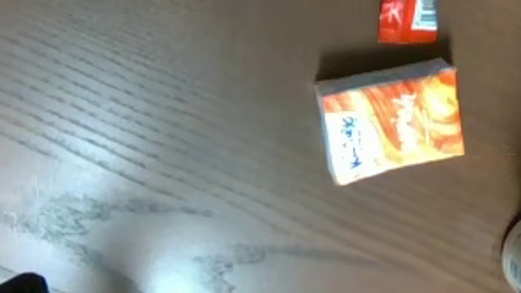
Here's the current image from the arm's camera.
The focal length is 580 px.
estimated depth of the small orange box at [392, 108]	30 centimetres.
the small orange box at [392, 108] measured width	7 centimetres.
